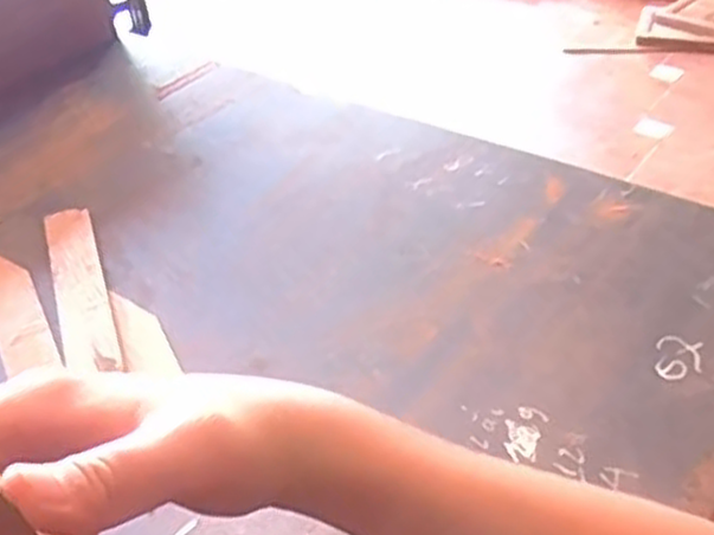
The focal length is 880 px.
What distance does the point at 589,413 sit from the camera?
0.417m

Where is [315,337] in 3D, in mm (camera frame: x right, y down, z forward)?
(-22, 37, 469)

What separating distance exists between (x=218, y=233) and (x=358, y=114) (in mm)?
162

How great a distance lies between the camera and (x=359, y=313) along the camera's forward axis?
18.96 inches

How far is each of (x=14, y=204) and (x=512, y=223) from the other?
1.065 feet

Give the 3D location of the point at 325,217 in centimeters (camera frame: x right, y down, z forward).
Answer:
(-2.0, -3.2, 55.9)

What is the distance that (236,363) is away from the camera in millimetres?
461

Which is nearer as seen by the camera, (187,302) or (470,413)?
(470,413)

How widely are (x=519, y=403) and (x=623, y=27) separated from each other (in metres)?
2.491

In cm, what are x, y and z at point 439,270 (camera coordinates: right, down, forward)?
(4.8, 0.2, 50.9)

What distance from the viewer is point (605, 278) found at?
49.2 cm

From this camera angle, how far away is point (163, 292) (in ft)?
1.685

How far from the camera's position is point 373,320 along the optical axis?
478mm

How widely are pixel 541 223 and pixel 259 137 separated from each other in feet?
0.707

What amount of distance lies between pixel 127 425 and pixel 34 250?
0.313 metres

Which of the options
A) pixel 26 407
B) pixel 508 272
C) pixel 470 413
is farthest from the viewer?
pixel 508 272

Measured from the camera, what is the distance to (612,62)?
2475 millimetres

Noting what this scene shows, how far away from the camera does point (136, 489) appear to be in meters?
0.234

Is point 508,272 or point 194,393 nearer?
point 194,393

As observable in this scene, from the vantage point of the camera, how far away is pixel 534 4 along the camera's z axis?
2.791 metres

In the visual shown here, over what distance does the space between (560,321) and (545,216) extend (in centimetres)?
9.5

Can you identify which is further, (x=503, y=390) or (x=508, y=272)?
(x=508, y=272)

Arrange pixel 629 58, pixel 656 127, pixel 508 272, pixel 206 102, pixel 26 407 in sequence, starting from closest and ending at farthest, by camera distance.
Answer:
pixel 26 407, pixel 508 272, pixel 206 102, pixel 656 127, pixel 629 58
